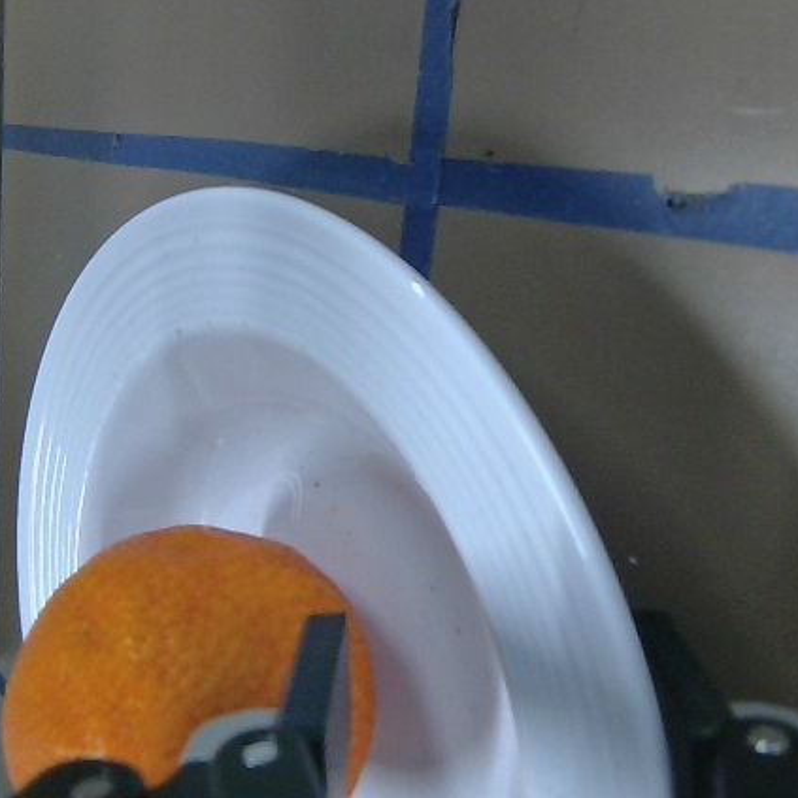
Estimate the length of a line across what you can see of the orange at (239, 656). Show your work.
Actual span ≈ 6.9 cm
Edge pixels: (17, 659), (369, 655)
Span in pixels = √((369 − 17)² + (659 − 655)²) = 352 px
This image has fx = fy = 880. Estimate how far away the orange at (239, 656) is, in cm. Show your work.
Depth = focal length × actual span / span in pixels = 880 × 6.9 / 352 = 17.2 cm
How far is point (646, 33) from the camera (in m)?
0.150
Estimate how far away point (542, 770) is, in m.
0.131
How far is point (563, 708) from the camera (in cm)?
12.7
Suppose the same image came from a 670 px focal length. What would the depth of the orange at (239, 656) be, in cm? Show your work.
Depth = focal length × actual span / span in pixels = 670 × 6.9 / 352 = 13.1 cm
